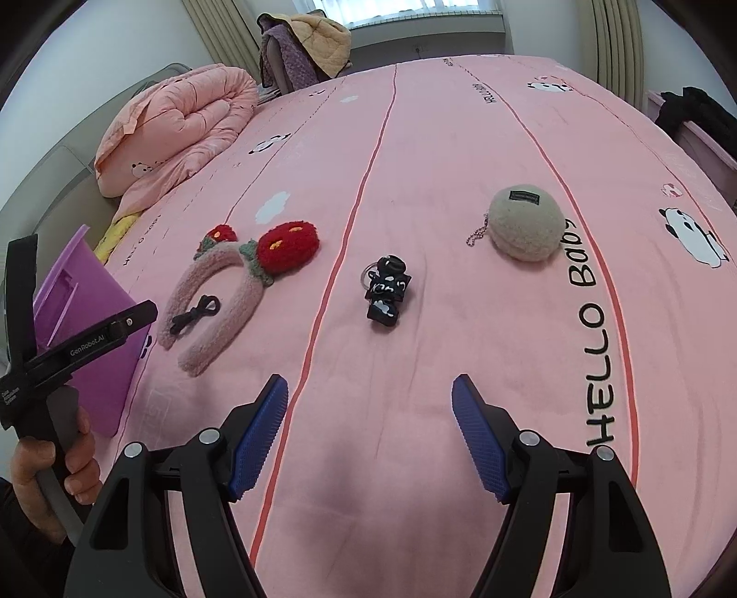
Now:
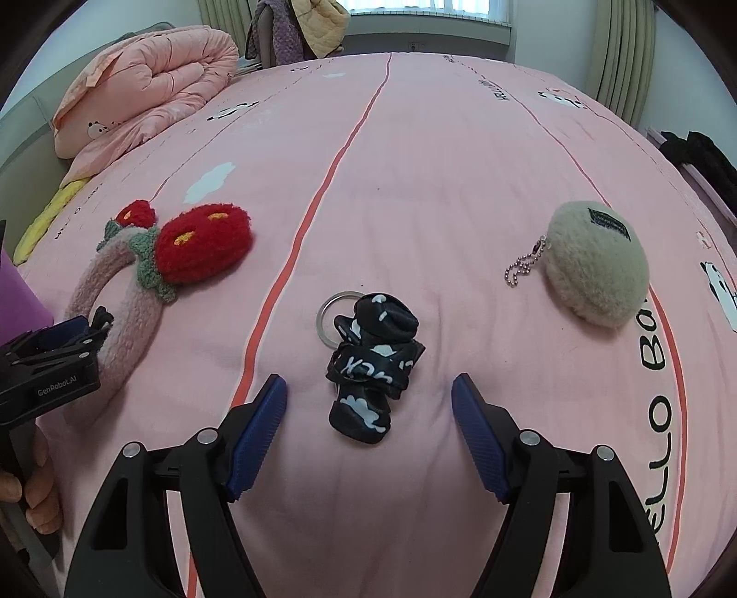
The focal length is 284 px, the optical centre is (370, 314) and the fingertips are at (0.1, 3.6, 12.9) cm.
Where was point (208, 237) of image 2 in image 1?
[292, 243]
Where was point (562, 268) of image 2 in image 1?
[493, 230]
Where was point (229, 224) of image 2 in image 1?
[303, 233]
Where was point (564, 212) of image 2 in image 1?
[497, 196]
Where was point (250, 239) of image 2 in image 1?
[318, 241]
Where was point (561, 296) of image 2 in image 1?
[498, 247]
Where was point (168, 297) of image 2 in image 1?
[269, 282]
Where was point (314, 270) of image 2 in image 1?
[356, 253]
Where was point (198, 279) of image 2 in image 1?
[287, 269]
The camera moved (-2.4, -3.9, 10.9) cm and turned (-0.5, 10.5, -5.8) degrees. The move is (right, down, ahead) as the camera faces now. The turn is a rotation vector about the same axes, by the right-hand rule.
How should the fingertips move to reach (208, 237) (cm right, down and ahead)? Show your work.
In image 1: (292, 243)
Lens distortion: too large to triangulate
Depth ~ 13.8 cm
Right of the camera ~ -9.2 cm
Down from the camera ~ -4.4 cm
Offset = (right, down, depth) - fingertips = (-9.2, -4.4, 13.8) - (0.1, 3.6, 12.9) = (-9.3, -8.0, 0.9) cm
If I closed now, would that point be between the fingertips? no
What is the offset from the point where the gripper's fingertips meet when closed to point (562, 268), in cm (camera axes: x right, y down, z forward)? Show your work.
In image 1: (493, 230)
Lens distortion: too large to triangulate
Depth ~ 11.1 cm
Right of the camera ~ 9.1 cm
Down from the camera ~ -2.2 cm
Offset = (right, down, depth) - fingertips = (9.1, -2.2, 11.1) - (0.1, 3.6, 12.9) = (9.0, -5.8, -1.8) cm
If I closed now, would that point be between the fingertips? no
